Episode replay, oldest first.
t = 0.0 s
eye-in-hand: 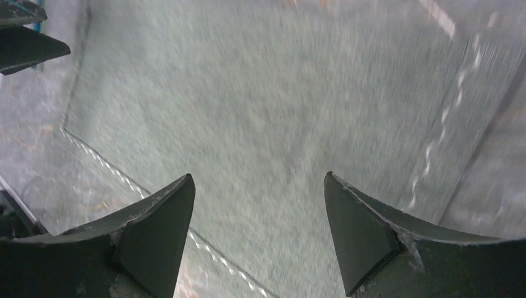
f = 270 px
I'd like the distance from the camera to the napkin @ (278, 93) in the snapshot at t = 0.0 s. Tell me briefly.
Estimated at 22.8 centimetres.
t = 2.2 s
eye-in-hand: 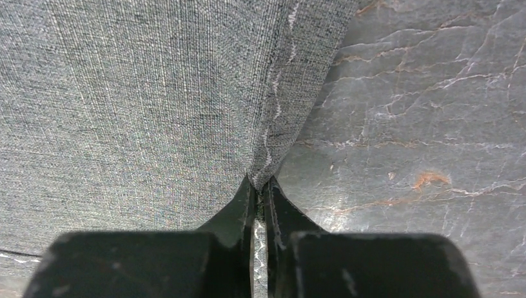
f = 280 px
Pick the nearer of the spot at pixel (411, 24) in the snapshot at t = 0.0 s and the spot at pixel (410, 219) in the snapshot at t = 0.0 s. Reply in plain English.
The spot at pixel (410, 219) in the snapshot at t = 0.0 s, by the look of it.
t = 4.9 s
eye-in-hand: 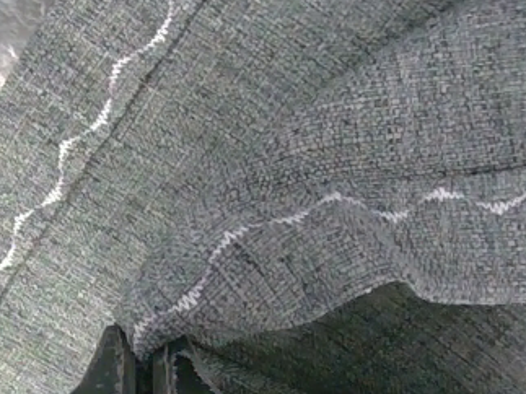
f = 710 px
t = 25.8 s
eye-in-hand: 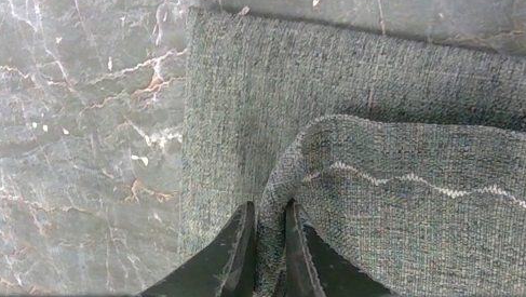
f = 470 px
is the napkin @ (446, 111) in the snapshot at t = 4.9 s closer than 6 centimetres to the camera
no
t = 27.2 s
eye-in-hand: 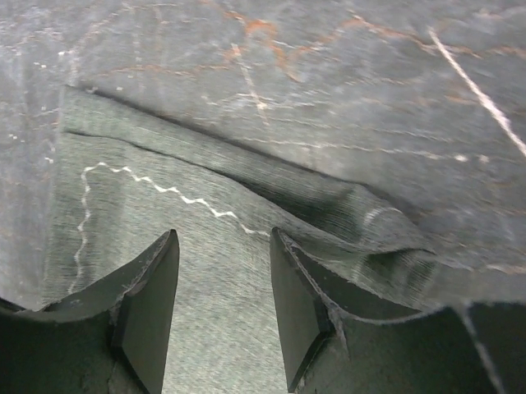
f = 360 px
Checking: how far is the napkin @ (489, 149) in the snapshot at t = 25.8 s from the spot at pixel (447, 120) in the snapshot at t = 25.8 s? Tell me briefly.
Around 1.5 centimetres.
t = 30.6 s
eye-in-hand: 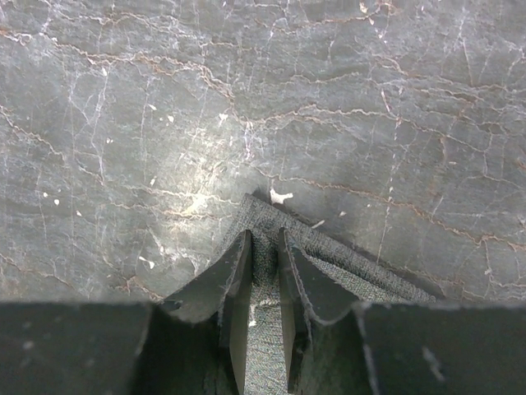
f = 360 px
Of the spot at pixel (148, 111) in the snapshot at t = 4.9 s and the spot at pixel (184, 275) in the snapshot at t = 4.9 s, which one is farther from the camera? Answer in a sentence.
The spot at pixel (148, 111) in the snapshot at t = 4.9 s lies farther out.
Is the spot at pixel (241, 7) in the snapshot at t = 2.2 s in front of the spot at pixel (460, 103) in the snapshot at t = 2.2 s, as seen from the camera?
yes
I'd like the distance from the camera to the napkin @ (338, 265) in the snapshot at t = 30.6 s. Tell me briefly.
That's 16.8 centimetres.
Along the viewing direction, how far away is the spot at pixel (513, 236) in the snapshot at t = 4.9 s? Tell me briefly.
15.1 centimetres from the camera.
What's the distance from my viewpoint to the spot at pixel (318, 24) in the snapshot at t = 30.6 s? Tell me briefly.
15.8 centimetres.
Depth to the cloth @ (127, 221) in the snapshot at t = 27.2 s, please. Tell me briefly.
23.4 centimetres from the camera.
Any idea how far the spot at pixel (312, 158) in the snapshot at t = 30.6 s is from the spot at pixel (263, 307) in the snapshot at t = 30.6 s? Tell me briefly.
7.7 centimetres
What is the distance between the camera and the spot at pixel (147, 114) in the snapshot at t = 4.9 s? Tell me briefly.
Roughly 16.3 centimetres.
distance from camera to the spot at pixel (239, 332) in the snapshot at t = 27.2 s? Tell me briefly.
Somewhere near 20.0 centimetres.
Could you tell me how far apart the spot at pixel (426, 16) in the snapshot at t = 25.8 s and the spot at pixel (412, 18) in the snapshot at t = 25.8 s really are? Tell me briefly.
Close to 0.4 centimetres.
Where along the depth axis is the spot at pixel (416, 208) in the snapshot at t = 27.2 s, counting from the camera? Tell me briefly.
It's 15.0 centimetres away.
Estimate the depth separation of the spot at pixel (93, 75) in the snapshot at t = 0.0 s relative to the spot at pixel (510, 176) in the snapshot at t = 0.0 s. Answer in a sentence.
The spot at pixel (93, 75) in the snapshot at t = 0.0 s is farther by 22.3 centimetres.
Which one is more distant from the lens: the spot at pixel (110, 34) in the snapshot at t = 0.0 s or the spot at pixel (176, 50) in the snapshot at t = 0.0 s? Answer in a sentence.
The spot at pixel (110, 34) in the snapshot at t = 0.0 s is further.
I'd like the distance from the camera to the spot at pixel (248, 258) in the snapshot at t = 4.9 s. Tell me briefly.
14.3 centimetres or so.
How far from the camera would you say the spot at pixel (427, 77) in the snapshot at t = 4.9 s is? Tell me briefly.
It's roughly 14.9 centimetres from the lens.
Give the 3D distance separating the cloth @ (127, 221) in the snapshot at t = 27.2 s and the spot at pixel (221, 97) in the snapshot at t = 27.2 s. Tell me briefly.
Straight line: 10.9 centimetres.
